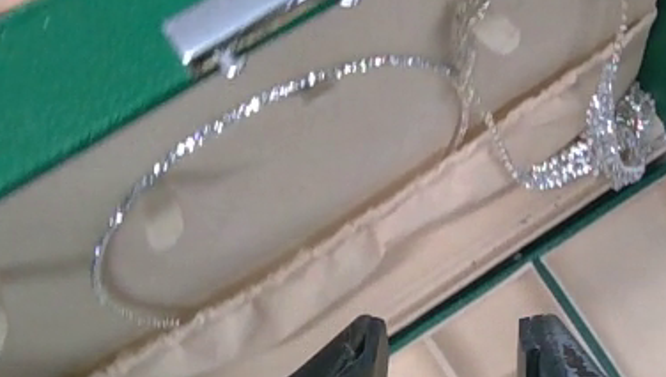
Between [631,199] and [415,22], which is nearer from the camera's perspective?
[415,22]

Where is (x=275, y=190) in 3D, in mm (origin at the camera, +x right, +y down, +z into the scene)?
(-13, 1, 203)

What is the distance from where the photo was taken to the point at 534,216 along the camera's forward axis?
0.891 ft

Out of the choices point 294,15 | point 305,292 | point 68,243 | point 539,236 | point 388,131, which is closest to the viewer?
point 294,15

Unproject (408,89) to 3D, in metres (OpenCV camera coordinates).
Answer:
(0.020, -0.025, 0.197)

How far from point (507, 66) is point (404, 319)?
4.02 inches

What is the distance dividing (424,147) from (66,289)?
102 mm

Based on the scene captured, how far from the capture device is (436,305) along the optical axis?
277mm

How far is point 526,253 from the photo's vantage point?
0.274 meters

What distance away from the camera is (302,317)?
253mm

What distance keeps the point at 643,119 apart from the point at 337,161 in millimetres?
131

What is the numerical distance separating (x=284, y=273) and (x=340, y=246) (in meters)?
0.018

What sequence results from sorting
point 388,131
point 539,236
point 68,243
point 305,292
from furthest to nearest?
point 539,236 → point 305,292 → point 388,131 → point 68,243

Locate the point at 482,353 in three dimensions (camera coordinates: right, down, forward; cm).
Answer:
(5.7, 6.3, 28.4)

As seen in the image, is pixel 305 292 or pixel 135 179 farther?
pixel 305 292

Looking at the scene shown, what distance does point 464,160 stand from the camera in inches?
9.22

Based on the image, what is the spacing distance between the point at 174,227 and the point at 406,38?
67mm

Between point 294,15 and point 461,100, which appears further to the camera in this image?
point 461,100

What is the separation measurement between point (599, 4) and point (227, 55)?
13.3cm

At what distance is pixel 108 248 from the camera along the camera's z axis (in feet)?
0.599

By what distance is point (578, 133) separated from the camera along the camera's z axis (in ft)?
0.843

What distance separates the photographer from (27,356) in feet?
0.669

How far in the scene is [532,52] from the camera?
212 mm
